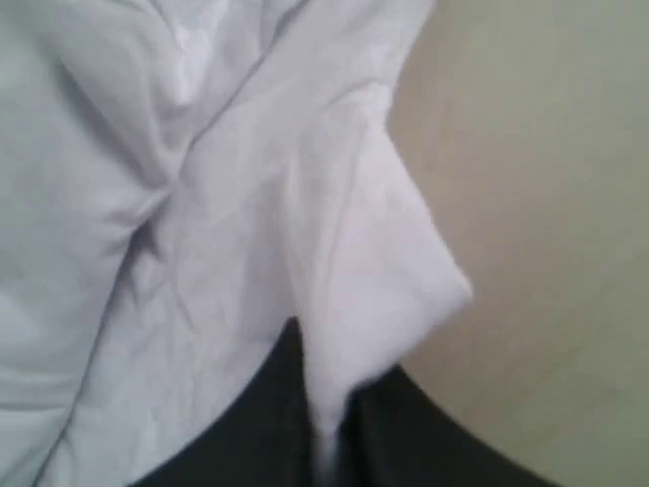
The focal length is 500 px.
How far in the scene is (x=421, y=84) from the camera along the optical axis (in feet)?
0.415

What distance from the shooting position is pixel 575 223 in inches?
4.54

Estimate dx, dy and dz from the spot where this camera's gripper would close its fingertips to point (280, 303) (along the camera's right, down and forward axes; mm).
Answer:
(-13, -9, 17)

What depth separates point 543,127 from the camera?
117mm

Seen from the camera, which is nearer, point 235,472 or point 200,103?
point 235,472

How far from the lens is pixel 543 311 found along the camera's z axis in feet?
0.387

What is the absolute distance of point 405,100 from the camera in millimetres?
128

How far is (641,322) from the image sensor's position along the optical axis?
111 mm

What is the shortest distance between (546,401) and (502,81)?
0.076m

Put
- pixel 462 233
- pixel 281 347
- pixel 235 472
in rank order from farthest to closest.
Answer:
pixel 462 233 > pixel 281 347 > pixel 235 472

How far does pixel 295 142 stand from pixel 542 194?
0.064 m

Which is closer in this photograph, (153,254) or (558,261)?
(558,261)

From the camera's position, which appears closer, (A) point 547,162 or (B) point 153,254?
(A) point 547,162

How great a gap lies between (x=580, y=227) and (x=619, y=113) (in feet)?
0.087

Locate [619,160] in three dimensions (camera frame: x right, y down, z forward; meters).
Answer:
(0.066, -0.013, 0.112)

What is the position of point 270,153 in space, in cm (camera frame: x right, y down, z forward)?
(-1.5, -1.9, 14.0)

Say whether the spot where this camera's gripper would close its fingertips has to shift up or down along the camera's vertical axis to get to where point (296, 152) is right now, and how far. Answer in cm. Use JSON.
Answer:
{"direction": "up", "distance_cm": 5.1}

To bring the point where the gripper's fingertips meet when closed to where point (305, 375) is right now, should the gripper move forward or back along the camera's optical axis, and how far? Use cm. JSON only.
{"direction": "back", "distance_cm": 3.1}

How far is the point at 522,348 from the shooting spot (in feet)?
0.393

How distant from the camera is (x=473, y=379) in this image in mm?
124

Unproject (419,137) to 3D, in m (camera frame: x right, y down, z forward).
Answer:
(0.025, -0.021, 0.127)

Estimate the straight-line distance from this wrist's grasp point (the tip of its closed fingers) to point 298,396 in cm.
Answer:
3.9

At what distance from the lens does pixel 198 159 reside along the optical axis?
0.482ft

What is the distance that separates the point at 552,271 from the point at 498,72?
1.91 inches

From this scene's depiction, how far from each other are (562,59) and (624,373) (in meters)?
0.072

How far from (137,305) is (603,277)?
0.129m

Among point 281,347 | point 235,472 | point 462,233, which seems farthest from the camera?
point 462,233
